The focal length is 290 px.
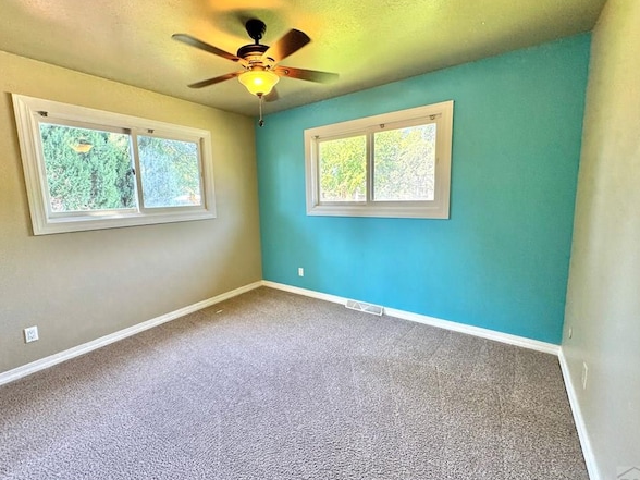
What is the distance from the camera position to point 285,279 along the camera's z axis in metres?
4.10

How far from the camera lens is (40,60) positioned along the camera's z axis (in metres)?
2.12

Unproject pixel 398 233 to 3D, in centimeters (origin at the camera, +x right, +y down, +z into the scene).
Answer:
(81, -7, 304)

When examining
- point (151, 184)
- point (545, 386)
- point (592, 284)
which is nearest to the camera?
point (592, 284)

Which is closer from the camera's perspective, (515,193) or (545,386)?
(545,386)

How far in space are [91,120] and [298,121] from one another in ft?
6.89

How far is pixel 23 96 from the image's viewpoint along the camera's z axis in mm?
2064

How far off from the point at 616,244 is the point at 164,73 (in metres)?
3.21

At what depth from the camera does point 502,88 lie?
233 centimetres

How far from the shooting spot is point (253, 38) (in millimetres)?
1835

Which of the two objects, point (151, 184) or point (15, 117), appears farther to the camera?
point (151, 184)

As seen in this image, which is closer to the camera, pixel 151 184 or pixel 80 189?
pixel 80 189

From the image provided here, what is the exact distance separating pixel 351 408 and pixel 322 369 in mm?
454

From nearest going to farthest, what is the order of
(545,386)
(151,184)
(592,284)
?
(592,284), (545,386), (151,184)

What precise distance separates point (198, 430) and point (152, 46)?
8.26 ft

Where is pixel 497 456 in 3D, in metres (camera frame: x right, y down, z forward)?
(0.88, 1.07, 1.50)

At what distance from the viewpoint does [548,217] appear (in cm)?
228

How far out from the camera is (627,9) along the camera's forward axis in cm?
134

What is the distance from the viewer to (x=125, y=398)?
6.36 ft

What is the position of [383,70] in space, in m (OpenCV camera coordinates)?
(0.56, -1.50, 2.54)

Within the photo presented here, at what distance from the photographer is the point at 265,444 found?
1575mm

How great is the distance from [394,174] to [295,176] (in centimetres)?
130

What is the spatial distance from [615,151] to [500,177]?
3.35 ft
